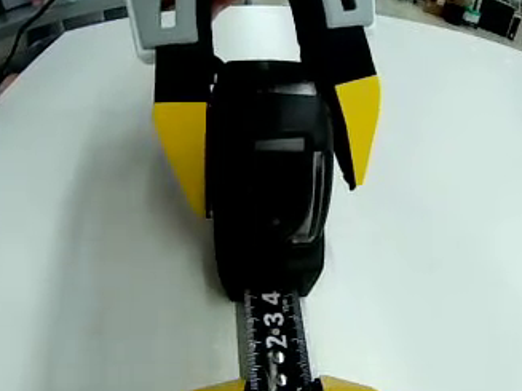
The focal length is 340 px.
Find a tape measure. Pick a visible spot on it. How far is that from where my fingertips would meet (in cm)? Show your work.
Where the fingertips would meet: pixel (298, 376), depth ≈ 12.5 cm
Tape measure: pixel (273, 323), depth ≈ 12.9 cm
Ahead = object depth − fingertip depth = 12.9 − 12.5 = 0.4 cm
Right of the fingertips ≈ -1.0 cm
Down from the fingertips ≈ -2.2 cm
Distance = √(ahead² + right² + down²) = √(0.4² + (-1.0)² + (-2.2)²) = 2.4 cm
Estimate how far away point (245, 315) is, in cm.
14.2
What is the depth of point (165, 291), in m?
0.146
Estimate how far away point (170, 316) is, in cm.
13.8
